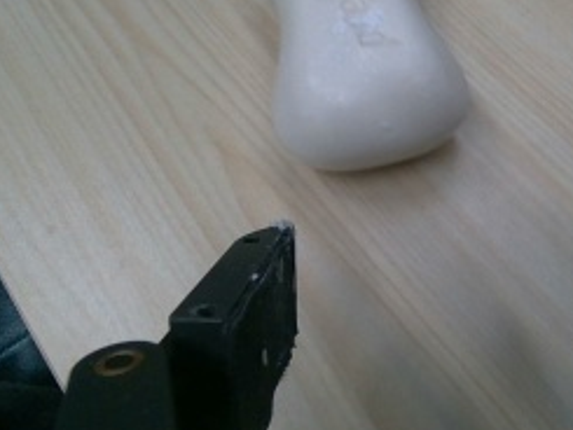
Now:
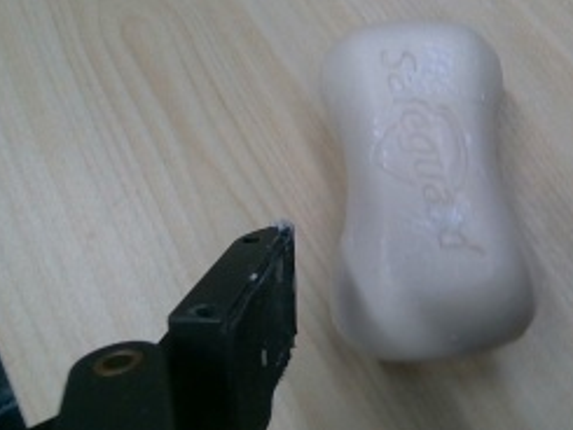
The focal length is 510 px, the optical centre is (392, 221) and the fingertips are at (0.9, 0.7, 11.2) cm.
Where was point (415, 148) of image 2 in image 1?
out of view
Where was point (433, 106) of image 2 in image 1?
out of view
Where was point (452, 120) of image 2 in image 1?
out of view
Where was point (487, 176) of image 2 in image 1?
out of view
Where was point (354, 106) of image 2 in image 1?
out of view
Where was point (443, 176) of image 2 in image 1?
out of view
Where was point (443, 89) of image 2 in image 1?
out of view
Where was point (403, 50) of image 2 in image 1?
out of view
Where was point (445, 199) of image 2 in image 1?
[362, 8]
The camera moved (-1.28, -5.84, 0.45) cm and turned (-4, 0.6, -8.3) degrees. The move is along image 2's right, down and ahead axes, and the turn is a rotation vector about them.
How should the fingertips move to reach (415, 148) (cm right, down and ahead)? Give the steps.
Same point in image 1: out of view, so can't triangulate
Depth by eye ≈ 12.4 cm
Right of the camera = (x − centre x) × depth / focal length = (415 − 392) × 12.4 / 510 = 0.6 cm
Down from the camera = (y − centre y) × depth / focal length = (148 − 221) × 12.4 / 510 = -1.8 cm
Offset = (right, down, depth) − fingertips = (0.6, -1.8, 12.4) − (0.9, 0.7, 11.2) = (-0.3, -2.5, 1.2) cm
Would closing now pinch that exact spot? no
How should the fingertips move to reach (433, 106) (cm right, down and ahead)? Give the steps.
Same point in image 1: out of view, so can't triangulate
Depth by eye ≈ 12.8 cm
Right of the camera = (x − centre x) × depth / focal length = (433 − 392) × 12.8 / 510 = 1.0 cm
Down from the camera = (y − centre y) × depth / focal length = (106 − 221) × 12.8 / 510 = -2.9 cm
Offset = (right, down, depth) − fingertips = (1.0, -2.9, 12.8) − (0.9, 0.7, 11.2) = (0.1, -3.6, 1.6) cm
Would closing now pinch that exact spot? no
